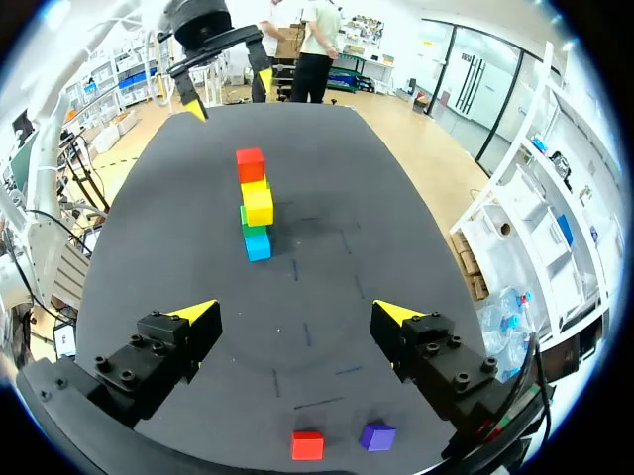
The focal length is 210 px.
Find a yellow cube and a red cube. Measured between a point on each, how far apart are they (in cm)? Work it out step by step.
Yellow cube: pixel (259, 200), depth ≈ 23.0 cm
Red cube: pixel (250, 158), depth ≈ 22.9 cm
Offset across the image ≈ 5.1 cm
Depth offset = 23.0 − 22.9 = 0.1 cm
Total distance = √(offset across the image² + depth offset²) = √(5.1² + 0.1²) = 5.1 cm
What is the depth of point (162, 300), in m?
0.228
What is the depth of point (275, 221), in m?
0.327
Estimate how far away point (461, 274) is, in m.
0.298
